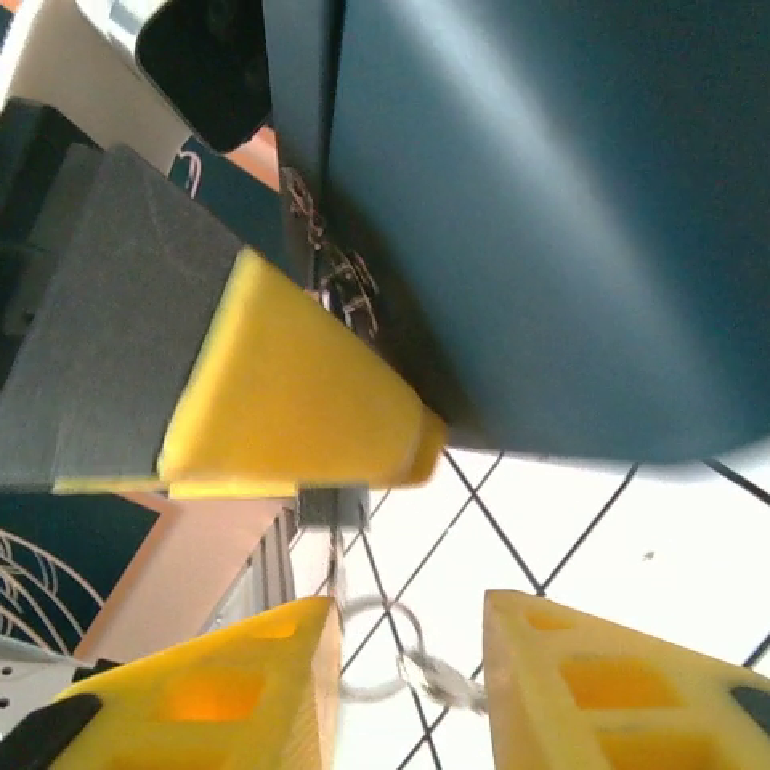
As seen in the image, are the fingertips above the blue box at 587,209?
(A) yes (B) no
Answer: B
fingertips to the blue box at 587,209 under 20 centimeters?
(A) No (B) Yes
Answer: B
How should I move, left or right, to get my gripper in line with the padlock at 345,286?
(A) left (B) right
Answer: A
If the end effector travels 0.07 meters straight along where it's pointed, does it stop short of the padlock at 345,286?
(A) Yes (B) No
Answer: B
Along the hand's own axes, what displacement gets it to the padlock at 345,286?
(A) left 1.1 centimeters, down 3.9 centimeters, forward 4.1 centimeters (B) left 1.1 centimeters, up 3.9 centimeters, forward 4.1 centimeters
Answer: B
